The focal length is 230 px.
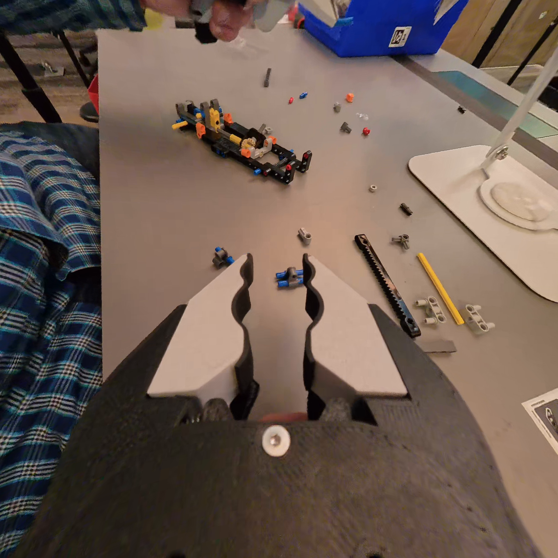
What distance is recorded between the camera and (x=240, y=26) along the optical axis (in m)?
0.250

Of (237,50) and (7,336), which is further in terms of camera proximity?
(237,50)

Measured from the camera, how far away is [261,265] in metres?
0.207

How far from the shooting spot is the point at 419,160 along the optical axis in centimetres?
30.7

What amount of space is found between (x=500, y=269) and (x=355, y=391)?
0.840 feet

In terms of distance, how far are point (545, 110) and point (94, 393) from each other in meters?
0.784

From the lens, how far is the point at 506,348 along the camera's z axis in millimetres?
184

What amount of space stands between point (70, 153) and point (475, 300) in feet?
1.552

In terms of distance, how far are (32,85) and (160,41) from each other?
30.8 cm

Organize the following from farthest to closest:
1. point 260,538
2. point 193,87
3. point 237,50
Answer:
point 237,50 → point 193,87 → point 260,538

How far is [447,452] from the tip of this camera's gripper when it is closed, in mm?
120

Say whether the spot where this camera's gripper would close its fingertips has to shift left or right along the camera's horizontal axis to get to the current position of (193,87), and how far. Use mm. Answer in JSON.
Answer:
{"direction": "left", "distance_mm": 135}

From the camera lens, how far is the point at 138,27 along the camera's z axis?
0.259 metres

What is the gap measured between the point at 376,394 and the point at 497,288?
232 millimetres

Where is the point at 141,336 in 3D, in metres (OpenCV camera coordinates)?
(-0.098, 0.041, 0.167)

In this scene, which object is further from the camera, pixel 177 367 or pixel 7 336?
pixel 7 336

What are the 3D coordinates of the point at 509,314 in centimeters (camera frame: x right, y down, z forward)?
(19.8, 3.1, 20.1)

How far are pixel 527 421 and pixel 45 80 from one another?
2.892 metres

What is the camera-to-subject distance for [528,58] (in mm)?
1446

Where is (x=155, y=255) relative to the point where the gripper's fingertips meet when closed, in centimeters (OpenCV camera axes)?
(-10.8, -0.6, 5.0)

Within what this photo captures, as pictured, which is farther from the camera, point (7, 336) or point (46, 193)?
point (46, 193)

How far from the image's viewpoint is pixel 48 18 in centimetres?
24.0

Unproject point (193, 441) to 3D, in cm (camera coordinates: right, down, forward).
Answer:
(-1.8, 3.4, 4.9)

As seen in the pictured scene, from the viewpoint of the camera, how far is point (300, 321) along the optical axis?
7.19 inches

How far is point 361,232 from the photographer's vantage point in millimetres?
237

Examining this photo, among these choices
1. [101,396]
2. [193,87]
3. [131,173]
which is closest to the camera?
[101,396]

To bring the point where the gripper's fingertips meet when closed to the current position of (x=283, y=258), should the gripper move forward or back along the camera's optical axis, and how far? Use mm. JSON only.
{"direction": "forward", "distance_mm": 60}
